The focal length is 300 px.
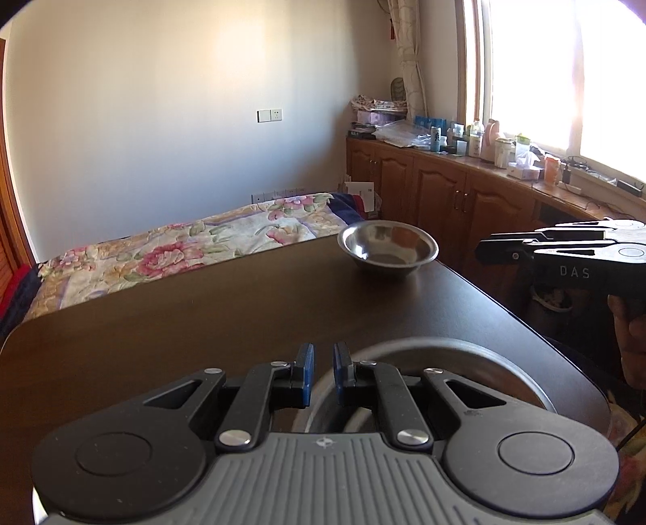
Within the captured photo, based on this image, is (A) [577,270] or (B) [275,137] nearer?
(A) [577,270]

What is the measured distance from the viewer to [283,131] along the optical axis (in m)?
1.939

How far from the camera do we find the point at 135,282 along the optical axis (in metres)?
0.869

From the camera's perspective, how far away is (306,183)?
2.216 m

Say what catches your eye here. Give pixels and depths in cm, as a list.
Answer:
- floral cover [182, 250]: 105.9 cm
- small steel bowl [388, 246]: 43.8 cm
- dark table [202, 323]: 31.6 cm
- large steel bowl [464, 347]: 19.4 cm

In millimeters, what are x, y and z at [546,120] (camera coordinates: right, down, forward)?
(1228, -893, 1156)

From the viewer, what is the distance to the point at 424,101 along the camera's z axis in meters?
1.750

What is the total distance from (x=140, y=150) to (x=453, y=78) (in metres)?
2.087

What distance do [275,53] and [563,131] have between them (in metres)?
1.871

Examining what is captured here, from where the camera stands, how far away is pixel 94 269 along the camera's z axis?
0.931 m

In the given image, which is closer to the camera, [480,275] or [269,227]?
[269,227]

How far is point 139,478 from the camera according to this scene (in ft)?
0.131

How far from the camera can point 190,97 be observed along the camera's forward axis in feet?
5.044

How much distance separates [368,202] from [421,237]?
5.610ft

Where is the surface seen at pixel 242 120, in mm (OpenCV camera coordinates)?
(-571, -1087, 1773)

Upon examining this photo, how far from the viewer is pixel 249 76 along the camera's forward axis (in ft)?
5.356

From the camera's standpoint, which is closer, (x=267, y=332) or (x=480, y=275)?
(x=267, y=332)

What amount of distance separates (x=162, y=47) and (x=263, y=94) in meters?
0.816
